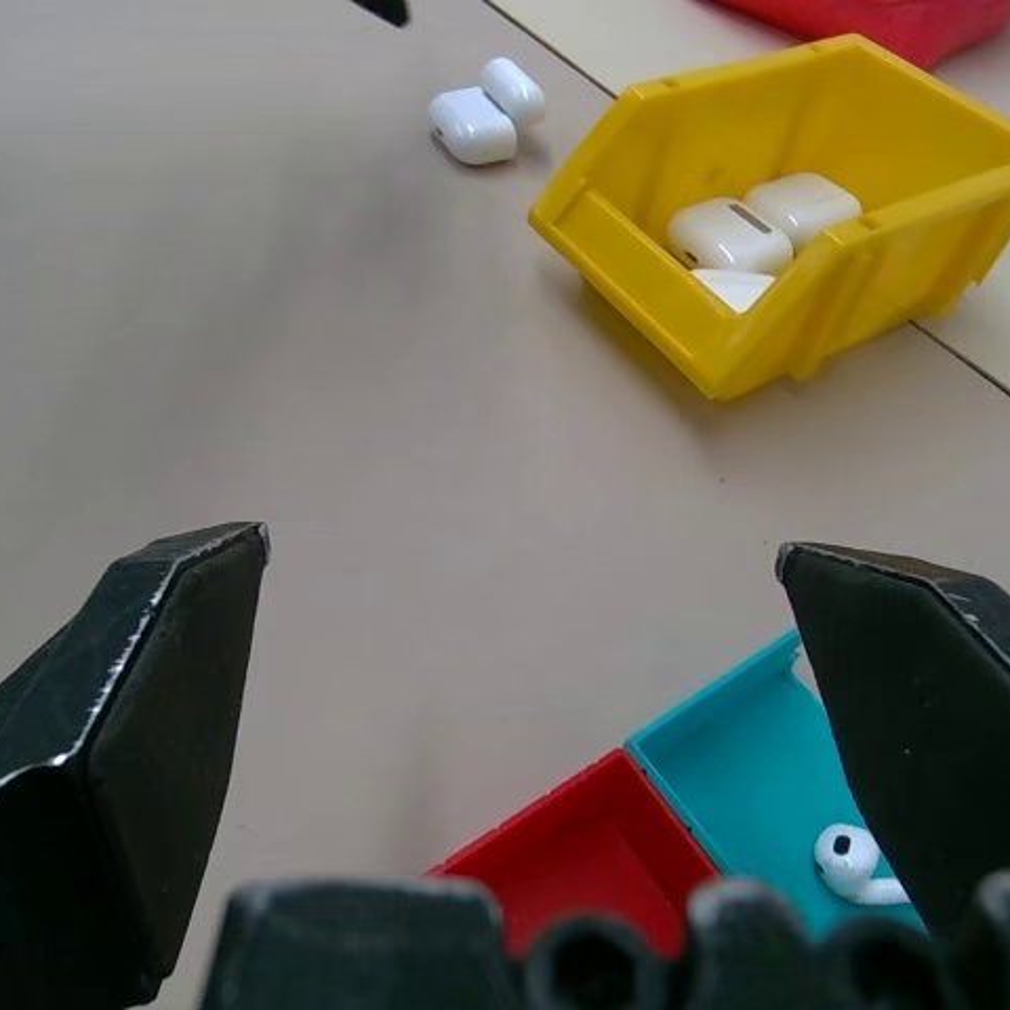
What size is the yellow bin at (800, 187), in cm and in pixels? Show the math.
True span ≈ 14.2 cm
Edges: (684, 75), (933, 315)
Apparent span = sqrt((933 - 684)^2 + (315 - 75)^2) = 346 px
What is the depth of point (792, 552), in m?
0.102
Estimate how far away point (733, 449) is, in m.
0.293
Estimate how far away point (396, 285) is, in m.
0.333
